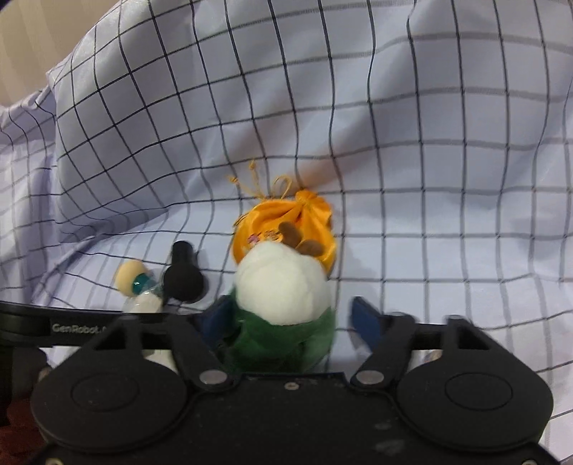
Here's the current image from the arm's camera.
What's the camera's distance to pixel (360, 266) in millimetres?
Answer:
About 207 mm.
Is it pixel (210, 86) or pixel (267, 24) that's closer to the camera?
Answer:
Pixel (267, 24).
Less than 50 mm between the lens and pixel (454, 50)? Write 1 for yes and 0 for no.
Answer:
0
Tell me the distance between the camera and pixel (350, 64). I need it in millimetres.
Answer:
About 159 mm.
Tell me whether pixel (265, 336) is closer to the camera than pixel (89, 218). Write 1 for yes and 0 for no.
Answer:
1
